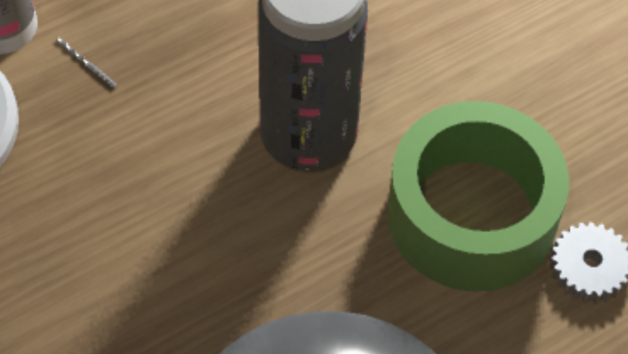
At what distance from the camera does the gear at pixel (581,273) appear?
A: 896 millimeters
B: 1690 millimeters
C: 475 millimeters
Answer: A
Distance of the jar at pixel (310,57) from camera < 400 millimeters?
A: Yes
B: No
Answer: B
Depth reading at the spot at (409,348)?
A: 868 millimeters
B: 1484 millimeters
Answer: A
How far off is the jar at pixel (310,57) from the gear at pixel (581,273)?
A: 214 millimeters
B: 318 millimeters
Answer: A
